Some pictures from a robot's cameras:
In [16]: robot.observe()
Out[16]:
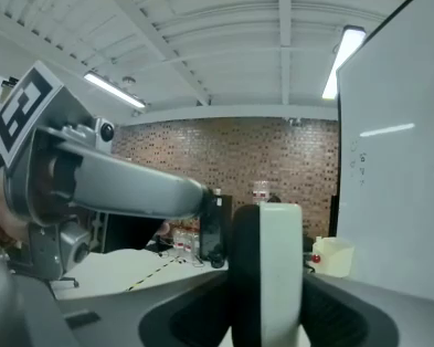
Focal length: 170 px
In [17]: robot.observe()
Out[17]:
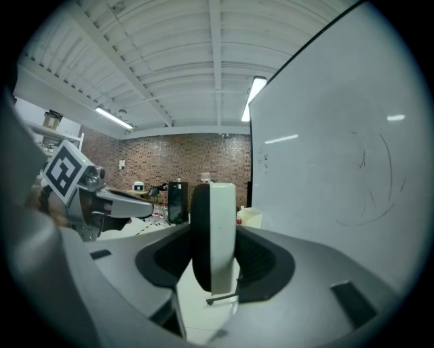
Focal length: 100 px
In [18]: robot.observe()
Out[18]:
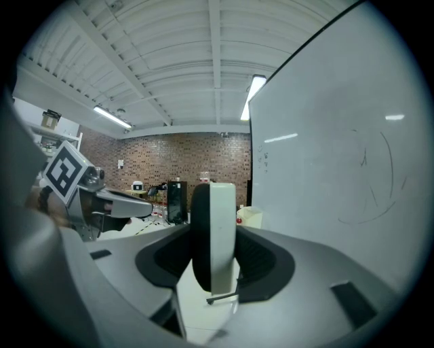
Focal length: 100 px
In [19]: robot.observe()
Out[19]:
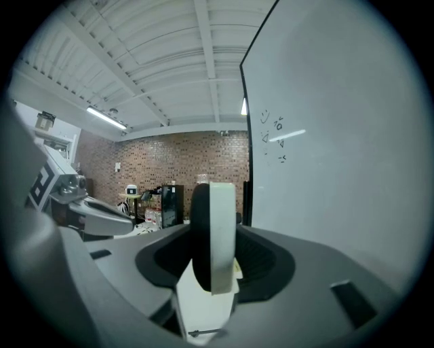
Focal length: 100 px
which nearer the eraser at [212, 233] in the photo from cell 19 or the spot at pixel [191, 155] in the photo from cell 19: the eraser at [212, 233] in the photo from cell 19
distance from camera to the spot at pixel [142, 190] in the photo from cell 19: 2.59 meters
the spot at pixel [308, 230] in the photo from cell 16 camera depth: 2.30 meters
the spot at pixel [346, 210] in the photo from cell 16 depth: 0.45 meters
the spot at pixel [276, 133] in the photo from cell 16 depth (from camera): 2.72 meters
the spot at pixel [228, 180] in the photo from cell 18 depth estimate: 2.74 meters
